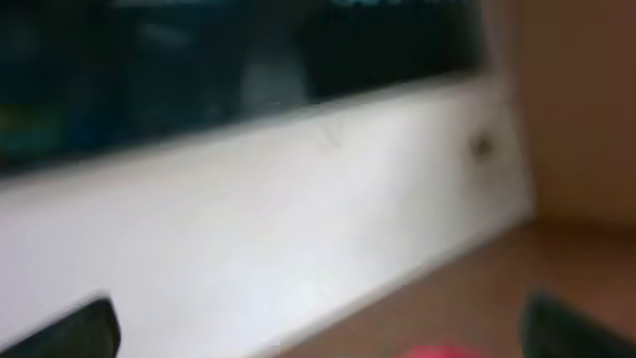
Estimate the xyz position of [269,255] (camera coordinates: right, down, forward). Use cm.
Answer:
(-7.8, 12.4, 66.4)

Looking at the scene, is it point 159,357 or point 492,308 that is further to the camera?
point 492,308

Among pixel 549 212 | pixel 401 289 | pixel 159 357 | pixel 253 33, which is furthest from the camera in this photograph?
pixel 549 212

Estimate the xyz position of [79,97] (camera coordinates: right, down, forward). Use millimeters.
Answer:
(-303, -104, 517)

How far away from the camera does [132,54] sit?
548 millimetres

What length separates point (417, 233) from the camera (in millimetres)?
846

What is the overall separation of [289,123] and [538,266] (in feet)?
1.77

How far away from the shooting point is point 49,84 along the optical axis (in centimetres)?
50.0

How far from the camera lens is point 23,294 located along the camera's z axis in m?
0.49

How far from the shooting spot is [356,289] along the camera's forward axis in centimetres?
76.0

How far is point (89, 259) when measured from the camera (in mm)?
527

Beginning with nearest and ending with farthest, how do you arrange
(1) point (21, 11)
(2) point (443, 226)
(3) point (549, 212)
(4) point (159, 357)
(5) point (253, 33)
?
1. (1) point (21, 11)
2. (4) point (159, 357)
3. (5) point (253, 33)
4. (2) point (443, 226)
5. (3) point (549, 212)

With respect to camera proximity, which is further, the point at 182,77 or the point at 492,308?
the point at 492,308

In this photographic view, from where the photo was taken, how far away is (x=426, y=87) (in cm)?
85.4

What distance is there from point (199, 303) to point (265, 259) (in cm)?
12.0

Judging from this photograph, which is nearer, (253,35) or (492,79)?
(253,35)

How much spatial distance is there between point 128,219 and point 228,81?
24.5cm

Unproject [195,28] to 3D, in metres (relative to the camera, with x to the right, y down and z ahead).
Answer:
(-0.179, -0.221, 0.593)

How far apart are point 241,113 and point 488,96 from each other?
0.63m

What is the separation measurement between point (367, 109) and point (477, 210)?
15.30 inches

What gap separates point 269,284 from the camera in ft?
2.18

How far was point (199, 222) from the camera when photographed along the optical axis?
1.975 ft

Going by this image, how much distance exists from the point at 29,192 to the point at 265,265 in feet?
1.10
